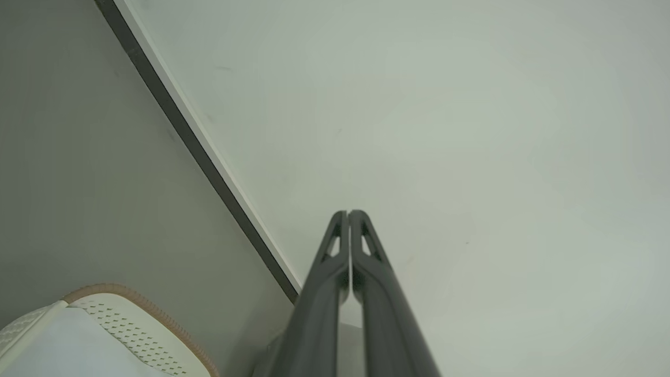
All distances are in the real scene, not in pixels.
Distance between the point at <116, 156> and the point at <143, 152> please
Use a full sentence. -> The vector from the point at <116, 156> to the point at <143, 152> has a length of 6.0 cm.
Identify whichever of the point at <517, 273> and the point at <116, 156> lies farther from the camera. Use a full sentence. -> For the point at <517, 273> versus the point at <116, 156>, the deeper object is the point at <517, 273>.
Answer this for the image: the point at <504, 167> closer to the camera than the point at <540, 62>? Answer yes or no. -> no
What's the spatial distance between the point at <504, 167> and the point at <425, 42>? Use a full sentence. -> The estimated distance from the point at <425, 42> to the point at <504, 167> is 33.2 cm.
